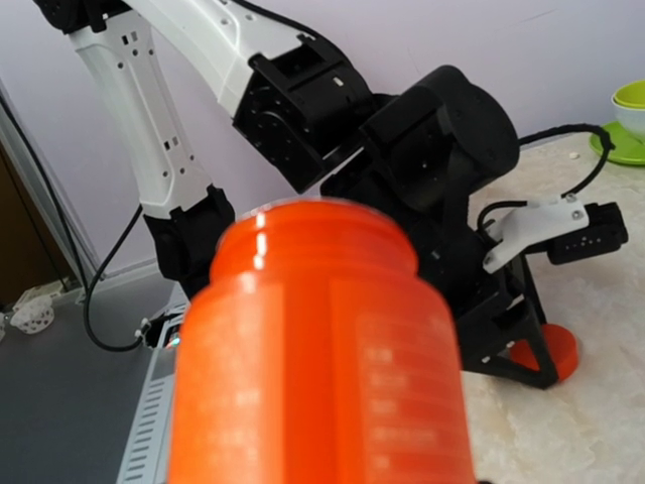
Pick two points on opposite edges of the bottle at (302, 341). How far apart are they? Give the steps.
Real size ≈ 4.5 cm
Endpoints: (181, 341), (456, 341)
Size in the image = 456 − 181 = 275 px
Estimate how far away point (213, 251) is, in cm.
52.3
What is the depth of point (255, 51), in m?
0.309
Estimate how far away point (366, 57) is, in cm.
69.1
